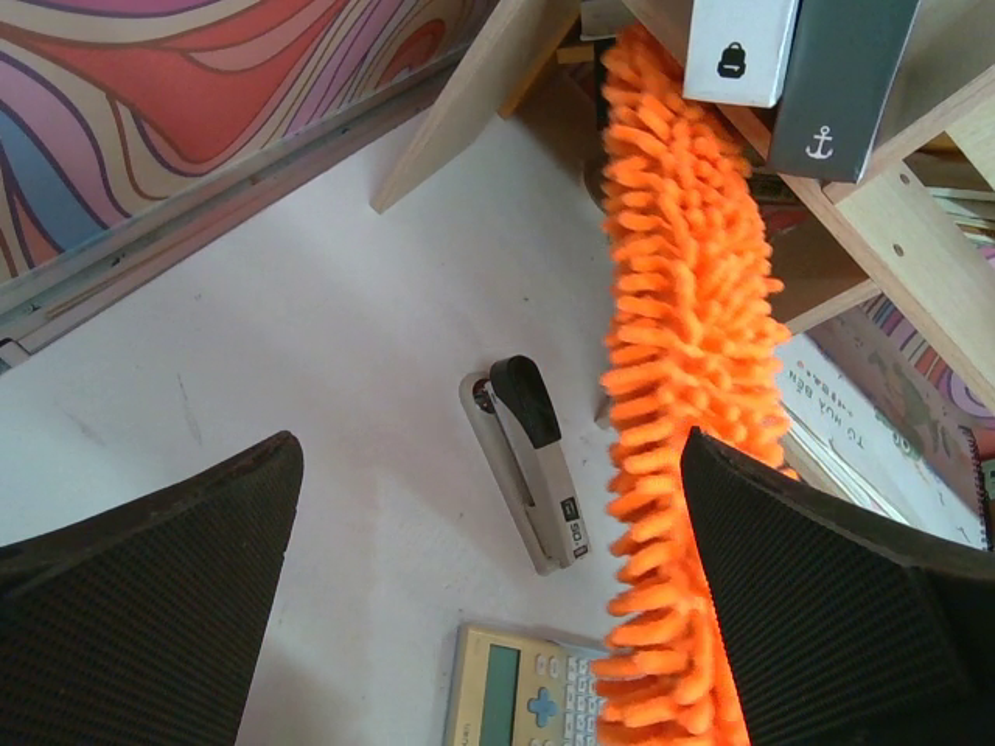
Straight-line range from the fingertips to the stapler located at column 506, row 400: 27cm.
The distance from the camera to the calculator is 37cm.
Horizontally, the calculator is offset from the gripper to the right.
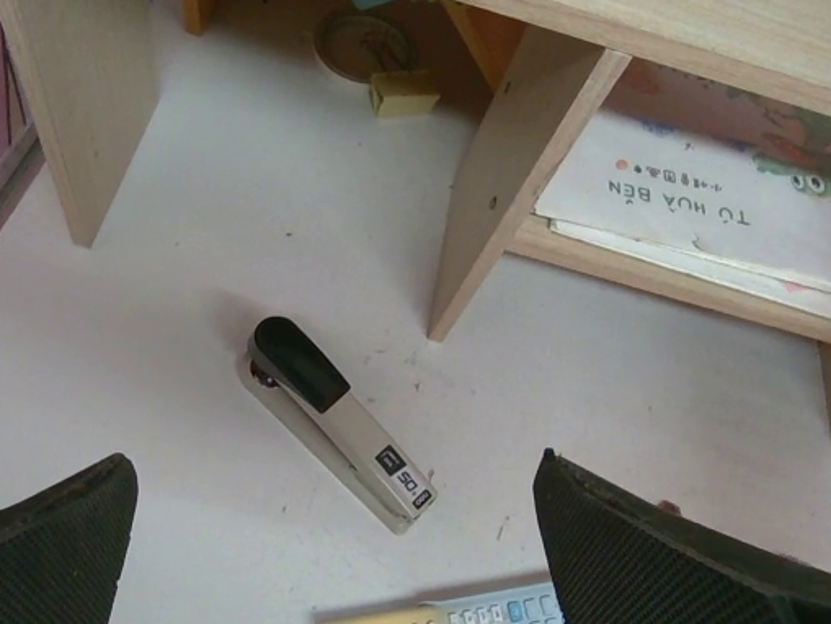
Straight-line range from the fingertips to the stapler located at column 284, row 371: 22cm.
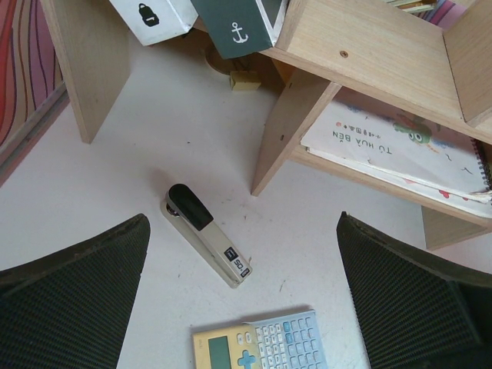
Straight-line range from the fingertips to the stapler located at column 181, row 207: 23cm.
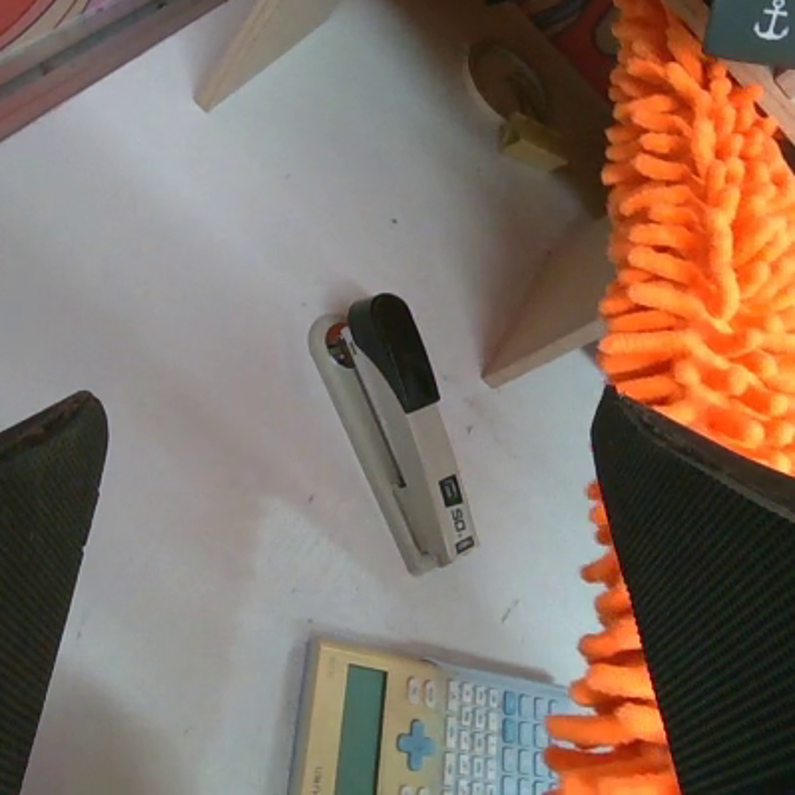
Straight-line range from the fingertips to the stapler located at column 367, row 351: 27cm.
